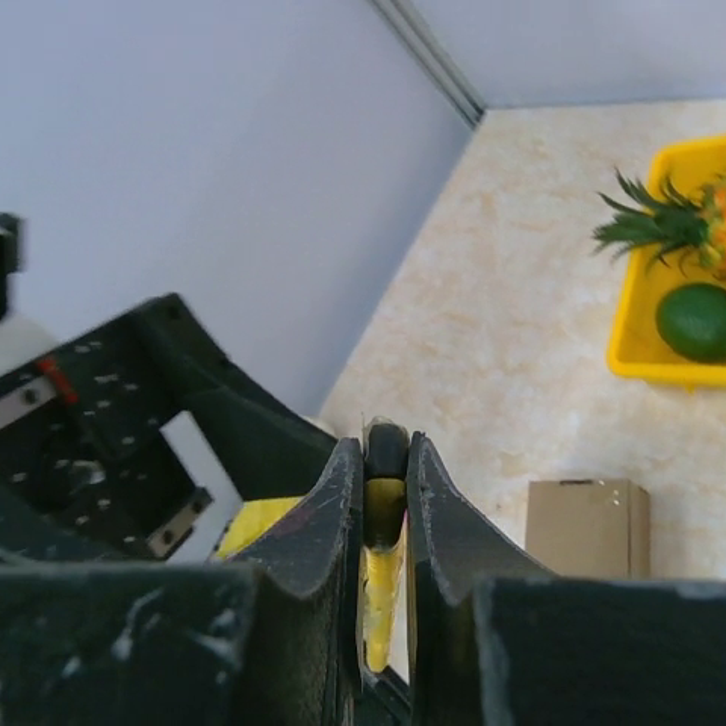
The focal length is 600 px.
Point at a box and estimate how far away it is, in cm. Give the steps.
Position in the image: (586, 522)
Opposite edges: (527, 529), (648, 529)
Size in pixels = 648 - 527 = 121 px
Actual size ≈ 10.0 cm
Distance from the camera = focal length * actual size / size in pixels = 600 * 10.0 / 121 = 49.6 cm
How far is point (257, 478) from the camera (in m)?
0.261
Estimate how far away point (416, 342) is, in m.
0.783
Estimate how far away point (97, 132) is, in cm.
63.1
